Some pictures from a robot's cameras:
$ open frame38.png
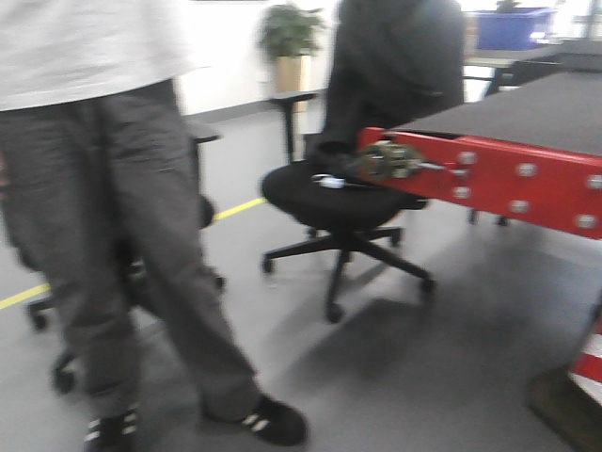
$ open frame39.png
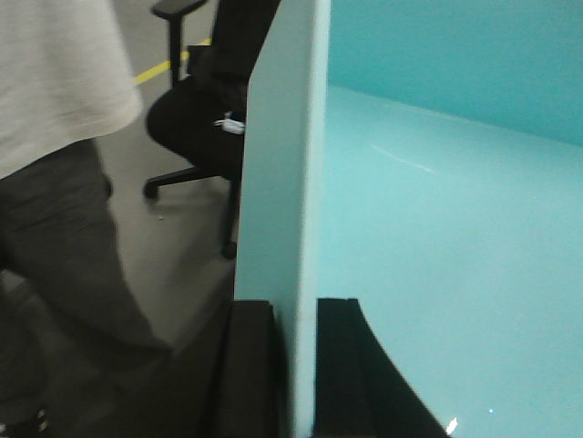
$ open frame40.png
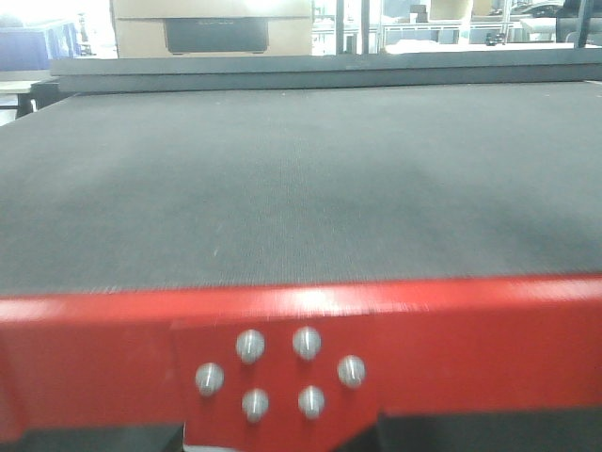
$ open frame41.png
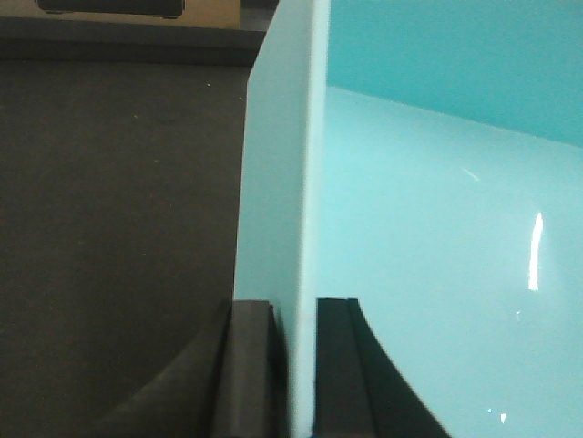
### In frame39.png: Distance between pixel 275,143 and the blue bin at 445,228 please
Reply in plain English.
Estimated: 4.9 in.

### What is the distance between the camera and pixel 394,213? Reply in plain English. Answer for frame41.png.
That's 8.9 in.

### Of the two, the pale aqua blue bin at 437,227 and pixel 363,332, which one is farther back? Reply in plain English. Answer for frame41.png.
The pale aqua blue bin at 437,227, by depth.

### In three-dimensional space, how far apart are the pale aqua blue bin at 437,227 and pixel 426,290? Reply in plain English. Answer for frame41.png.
I get 1.3 in.

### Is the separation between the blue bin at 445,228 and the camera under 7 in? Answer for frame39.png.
no

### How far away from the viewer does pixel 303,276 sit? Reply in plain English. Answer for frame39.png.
3.9 in.

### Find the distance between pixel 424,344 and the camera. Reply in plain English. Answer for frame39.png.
Roughly 9.0 in from the viewpoint.

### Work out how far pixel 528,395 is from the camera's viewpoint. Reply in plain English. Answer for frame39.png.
Pixel 528,395 sits about 8.9 in away.

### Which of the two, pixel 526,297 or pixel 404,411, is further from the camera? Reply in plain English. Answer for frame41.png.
Looks like pixel 526,297.

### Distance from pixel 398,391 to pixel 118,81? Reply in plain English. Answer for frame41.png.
Around 30.9 in, point to point.

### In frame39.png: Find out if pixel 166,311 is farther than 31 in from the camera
yes

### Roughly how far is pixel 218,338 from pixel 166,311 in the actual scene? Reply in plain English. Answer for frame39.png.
Approximately 51.2 in.

